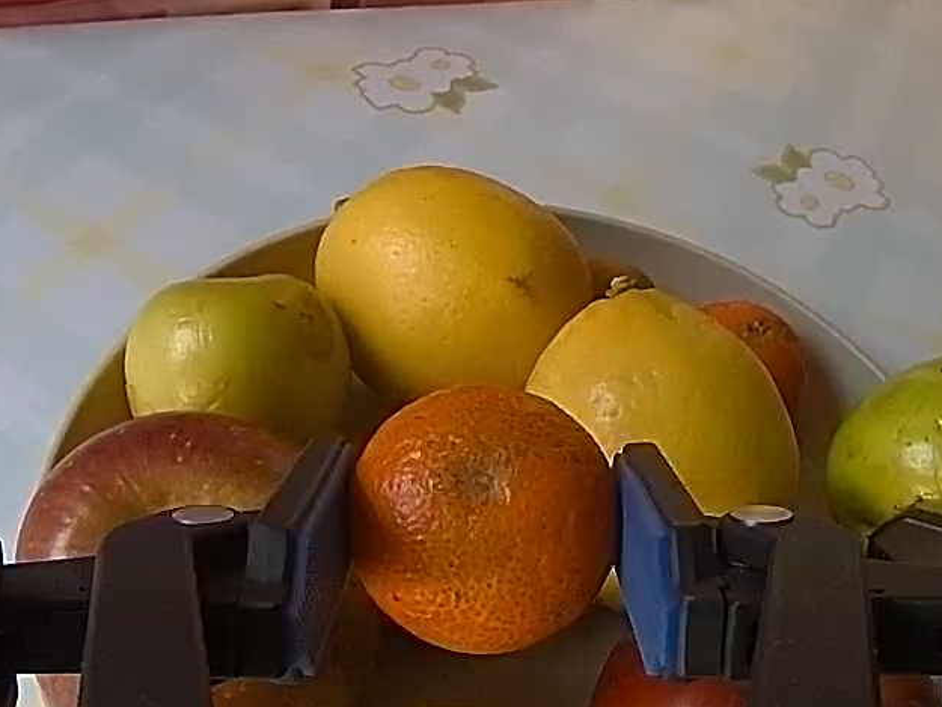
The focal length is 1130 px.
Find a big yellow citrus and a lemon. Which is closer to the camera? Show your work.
Big yellow citrus: at (448, 281), depth ≈ 21.2 cm
Lemon: at (674, 386), depth ≈ 18.2 cm
Comparison: 18.2 < 21.2
Closer to the camera: lemon
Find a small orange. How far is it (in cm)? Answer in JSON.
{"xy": [481, 517], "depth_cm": 12.7}
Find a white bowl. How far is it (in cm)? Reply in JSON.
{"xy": [725, 279], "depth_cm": 25.4}
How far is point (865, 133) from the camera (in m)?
0.357
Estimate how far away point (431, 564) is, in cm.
12.7
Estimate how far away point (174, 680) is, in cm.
7.1
